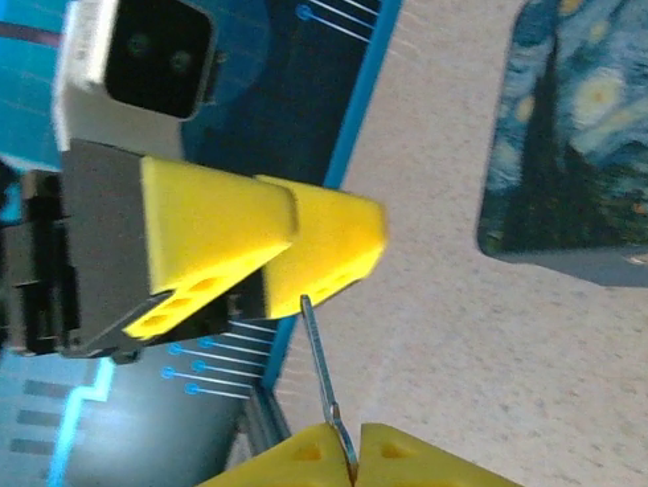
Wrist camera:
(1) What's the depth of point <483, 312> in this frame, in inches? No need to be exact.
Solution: About 13in
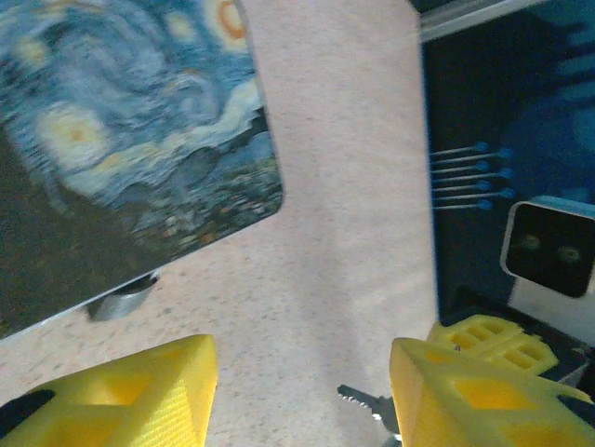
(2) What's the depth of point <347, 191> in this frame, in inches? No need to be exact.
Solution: About 17in
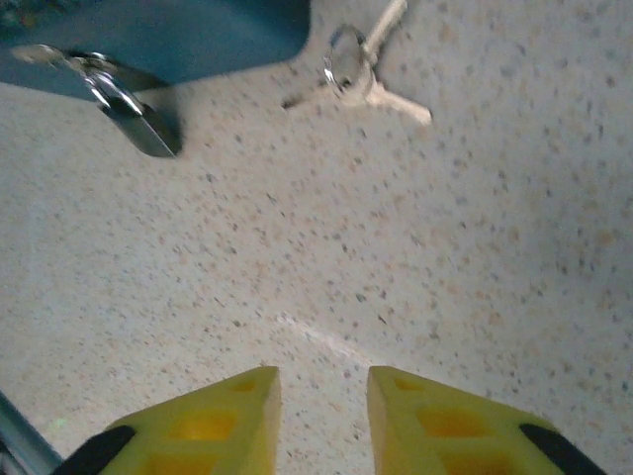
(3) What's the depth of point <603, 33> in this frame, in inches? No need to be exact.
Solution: About 4in
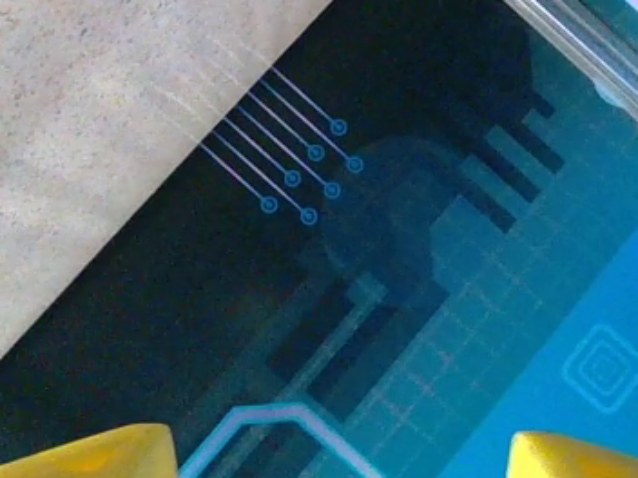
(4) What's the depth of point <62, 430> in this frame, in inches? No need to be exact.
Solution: About 28in
